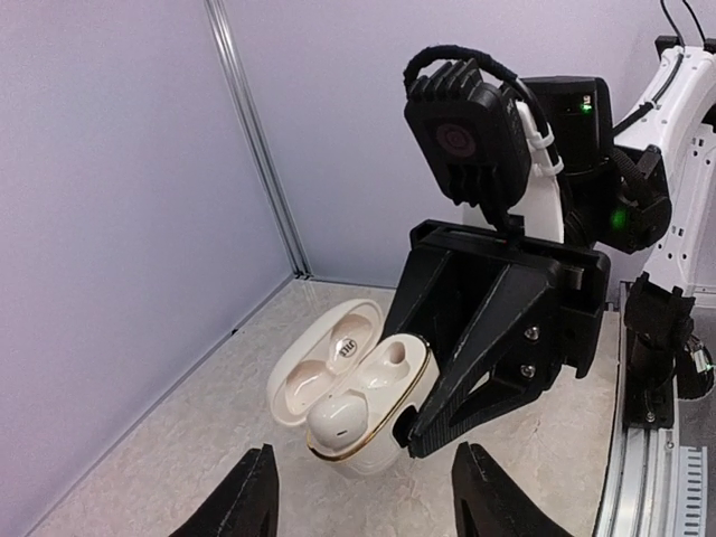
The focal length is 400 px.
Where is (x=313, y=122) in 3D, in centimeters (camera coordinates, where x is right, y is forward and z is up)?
(-9.2, 76.0, 29.6)

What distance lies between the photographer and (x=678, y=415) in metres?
0.356

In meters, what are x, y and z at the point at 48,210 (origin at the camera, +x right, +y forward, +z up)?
(-0.497, 0.492, 0.093)

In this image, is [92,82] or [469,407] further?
[92,82]

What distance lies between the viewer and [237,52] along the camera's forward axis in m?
0.749

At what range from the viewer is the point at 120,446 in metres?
0.559

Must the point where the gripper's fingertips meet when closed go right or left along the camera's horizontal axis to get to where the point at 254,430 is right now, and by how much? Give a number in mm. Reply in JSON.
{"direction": "left", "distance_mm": 159}

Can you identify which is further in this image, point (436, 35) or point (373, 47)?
point (373, 47)

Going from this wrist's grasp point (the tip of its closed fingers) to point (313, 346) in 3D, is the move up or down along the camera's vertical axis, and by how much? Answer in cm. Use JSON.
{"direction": "up", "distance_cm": 2.5}

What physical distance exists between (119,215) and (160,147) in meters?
0.155

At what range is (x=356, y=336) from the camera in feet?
0.452

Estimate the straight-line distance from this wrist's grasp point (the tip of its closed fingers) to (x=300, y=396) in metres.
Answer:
0.038

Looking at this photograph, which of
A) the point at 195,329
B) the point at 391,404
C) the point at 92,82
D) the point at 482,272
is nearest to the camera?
the point at 391,404

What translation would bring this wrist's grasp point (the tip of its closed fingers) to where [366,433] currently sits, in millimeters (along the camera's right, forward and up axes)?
(1, 16, 2)

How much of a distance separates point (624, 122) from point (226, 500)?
1.128 ft

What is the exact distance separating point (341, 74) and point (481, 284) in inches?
24.82

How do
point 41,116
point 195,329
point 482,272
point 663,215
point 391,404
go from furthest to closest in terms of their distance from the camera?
point 195,329 > point 41,116 > point 663,215 > point 482,272 > point 391,404

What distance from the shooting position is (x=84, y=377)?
55.2cm

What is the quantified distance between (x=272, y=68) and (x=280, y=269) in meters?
0.470

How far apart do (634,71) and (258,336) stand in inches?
31.66

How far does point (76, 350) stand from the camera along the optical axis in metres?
0.542

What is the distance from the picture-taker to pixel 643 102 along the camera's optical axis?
251 mm

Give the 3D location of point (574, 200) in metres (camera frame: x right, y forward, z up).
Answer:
(0.127, 0.207, 0.040)

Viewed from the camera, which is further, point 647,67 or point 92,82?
point 92,82

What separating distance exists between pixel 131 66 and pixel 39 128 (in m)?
0.211

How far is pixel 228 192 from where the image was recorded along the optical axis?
80.9 cm

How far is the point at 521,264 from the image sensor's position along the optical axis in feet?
0.482
